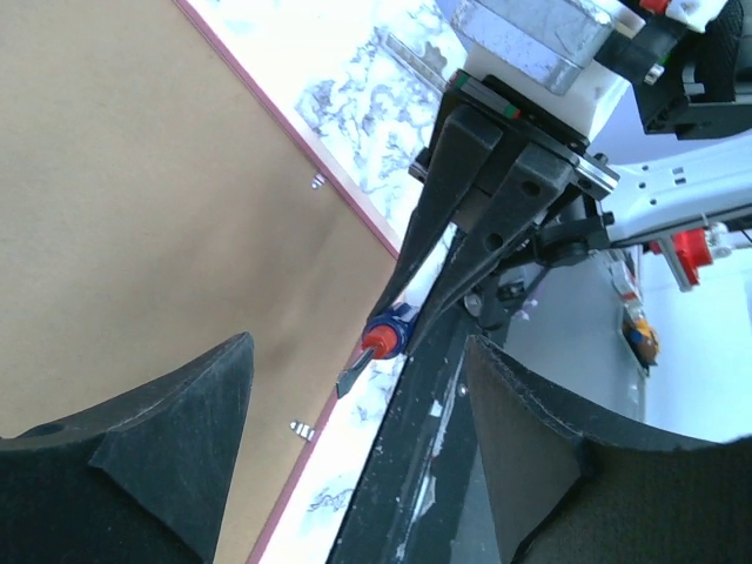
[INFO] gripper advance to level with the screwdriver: 3.6 centimetres
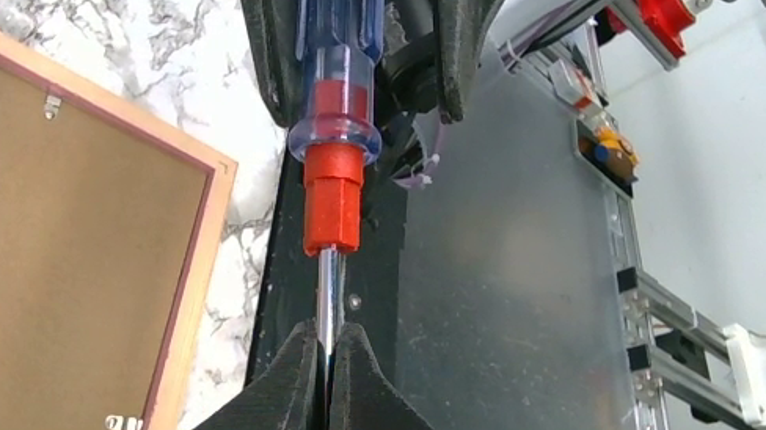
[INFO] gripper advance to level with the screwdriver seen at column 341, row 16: 5.2 centimetres
